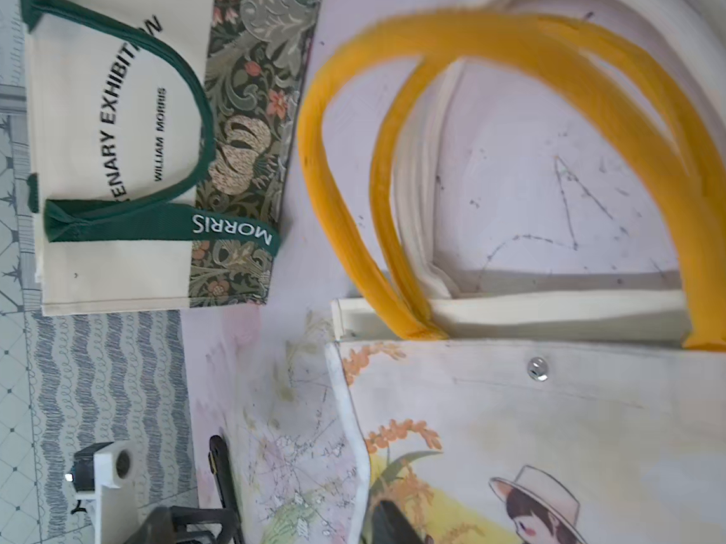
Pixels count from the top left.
Camera-wise, point (655, 266) or point (11, 72), which is closer?
=> point (655, 266)
Work out how far point (655, 266) is from point (596, 424). (Unit: metres)
=> 0.076 m
Point (596, 346) closer than point (195, 144)?
=> yes
camera to point (32, 136) distance pls
(Unit: metres)
=> 0.352 m
